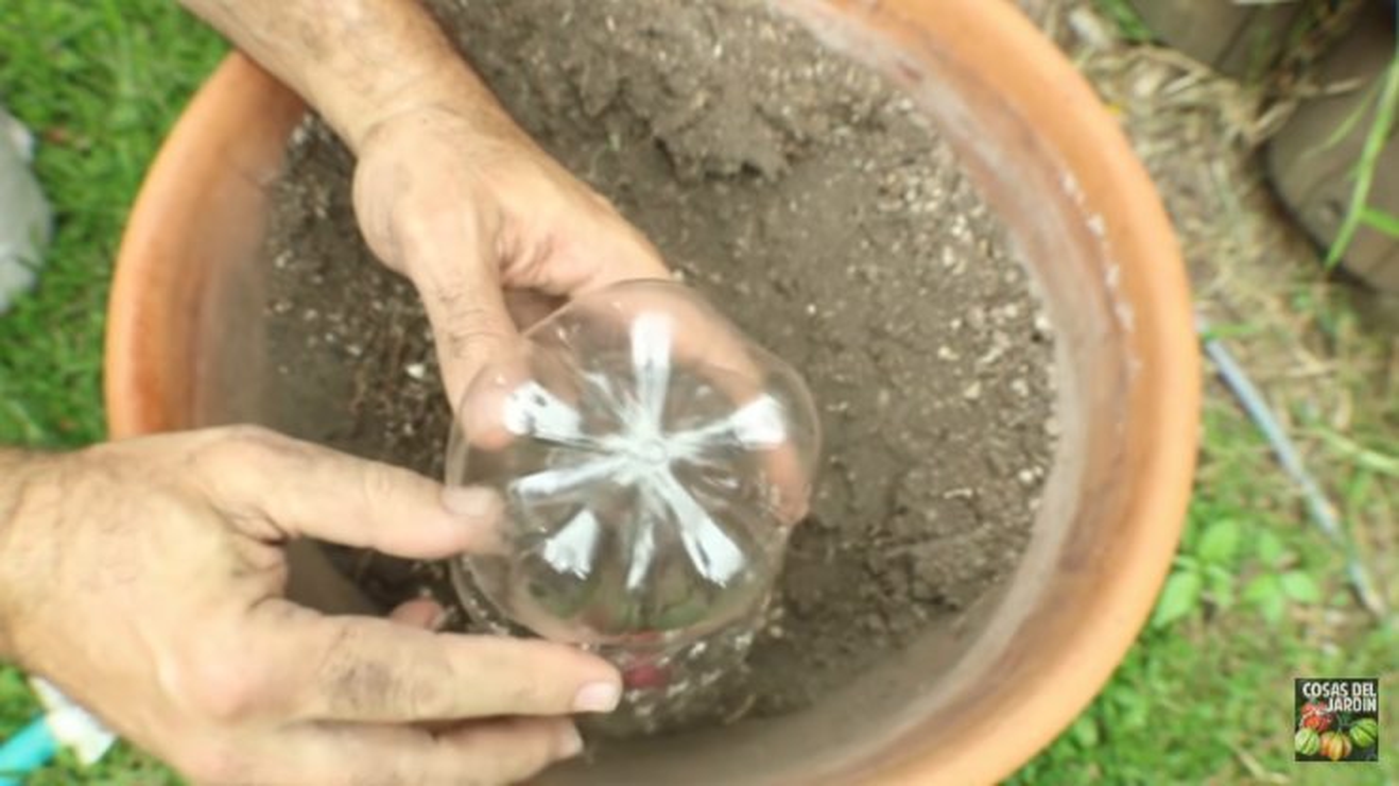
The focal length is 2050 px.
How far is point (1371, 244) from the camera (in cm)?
80.1
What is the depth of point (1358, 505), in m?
0.814
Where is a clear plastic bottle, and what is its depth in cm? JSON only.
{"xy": [634, 475], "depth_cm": 56.8}
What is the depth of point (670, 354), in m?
0.586
